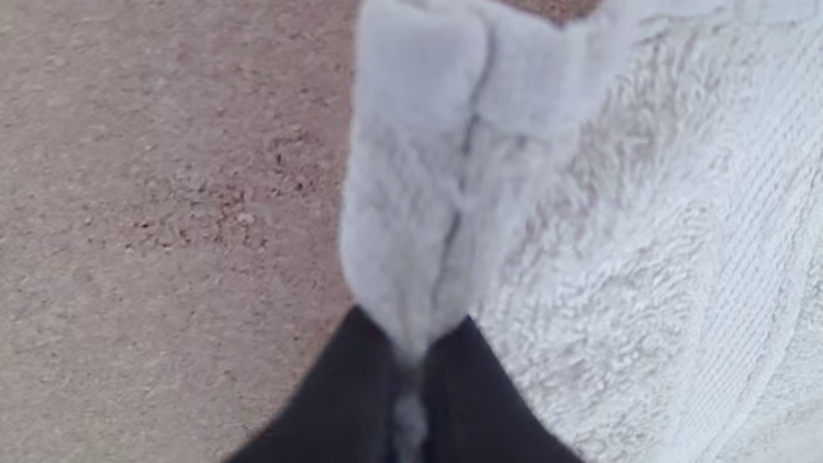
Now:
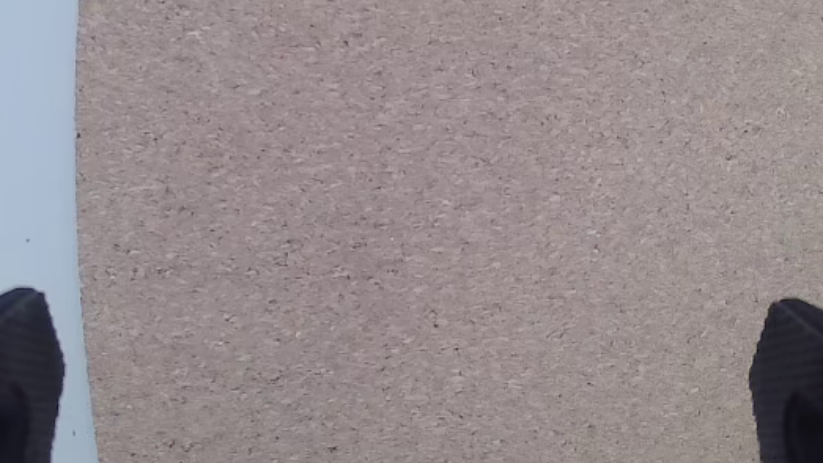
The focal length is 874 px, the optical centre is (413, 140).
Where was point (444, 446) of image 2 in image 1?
out of view
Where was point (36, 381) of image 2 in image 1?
on the gripper
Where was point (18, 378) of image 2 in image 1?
on the gripper
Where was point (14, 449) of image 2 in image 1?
on the gripper
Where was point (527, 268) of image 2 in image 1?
out of view
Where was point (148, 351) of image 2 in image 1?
out of view
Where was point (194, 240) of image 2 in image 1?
out of view
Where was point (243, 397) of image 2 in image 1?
out of view
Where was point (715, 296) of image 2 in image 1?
out of view
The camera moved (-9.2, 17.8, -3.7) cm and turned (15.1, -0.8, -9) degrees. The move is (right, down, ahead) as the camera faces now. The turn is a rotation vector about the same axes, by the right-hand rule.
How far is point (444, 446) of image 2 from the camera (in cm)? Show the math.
In image 1: out of view, so can't triangulate
Estimated depth ≈ 19.9 cm
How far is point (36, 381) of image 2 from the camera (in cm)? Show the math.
In image 1: it moves with the camera, so can't triangulate
Estimated depth ≈ 8.8 cm
